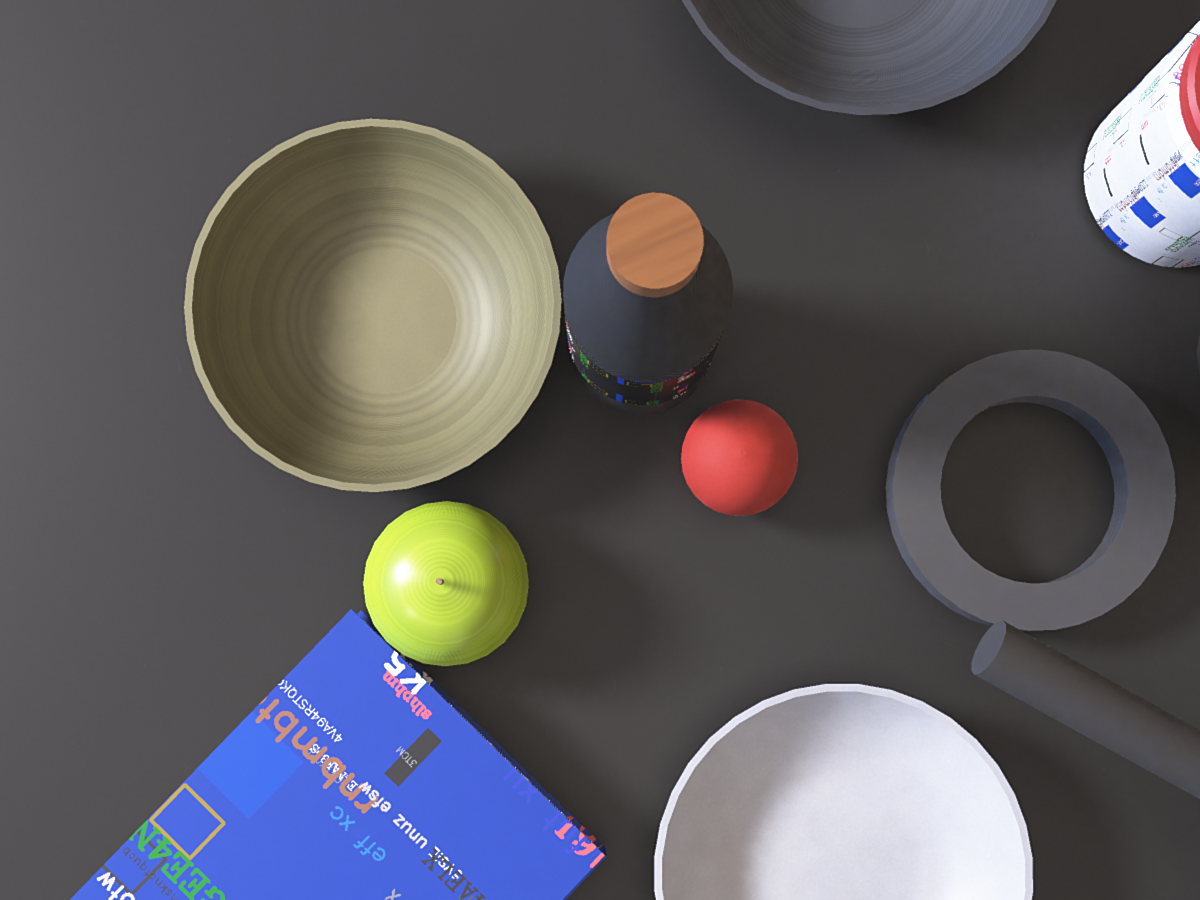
Operator: What depth does the camera see the ball at (739, 457) at?
A) 174 cm
B) 83 cm
Robot: B
Operator: Does the bottle at (646, 305) appear closer to the camera than the point at (61, 447) in this picture?
A) Yes
B) No
Robot: A
Operator: Distance between the point at (563, 844) and the point at (238, 286) please
A) 10 cm
B) 26 cm
C) 16 cm
Robot: B
Operator: Camera distance of the point at (457, 423)?
A) 161 cm
B) 25 cm
C) 86 cm
D) 46 cm
Robot: C
Operator: please estimate depth for the bowl at (372, 305)
A) 62 cm
B) 88 cm
C) 44 cm
Robot: B
Operator: Depth reading at the point at (563, 844)?
A) 181 cm
B) 860 cm
C) 83 cm
D) 395 cm
Robot: C
Operator: How long would a straight line from the bottle at (646, 305) to the ball at (739, 457) be?
A) 23 cm
B) 34 cm
C) 16 cm
D) 50 cm
Robot: C
